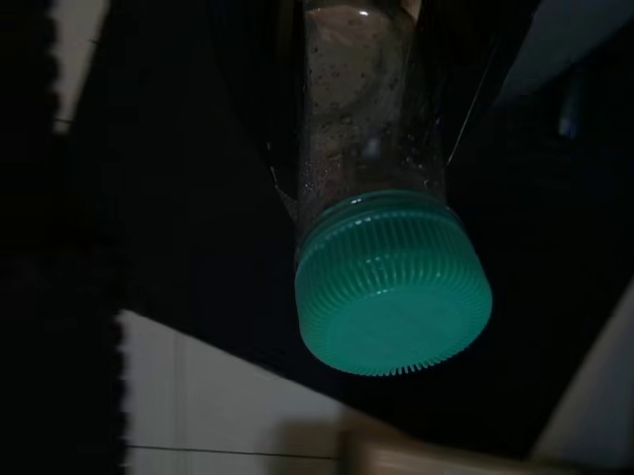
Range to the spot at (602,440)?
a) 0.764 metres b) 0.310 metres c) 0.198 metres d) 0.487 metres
a)

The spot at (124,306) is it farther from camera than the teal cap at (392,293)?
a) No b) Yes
b)

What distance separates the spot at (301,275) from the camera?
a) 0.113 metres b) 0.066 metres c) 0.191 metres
b)

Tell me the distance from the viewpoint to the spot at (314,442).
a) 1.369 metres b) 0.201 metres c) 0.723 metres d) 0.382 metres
c)

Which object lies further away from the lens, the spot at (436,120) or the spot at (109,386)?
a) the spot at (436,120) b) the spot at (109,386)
b)

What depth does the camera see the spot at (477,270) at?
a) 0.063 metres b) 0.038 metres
a)

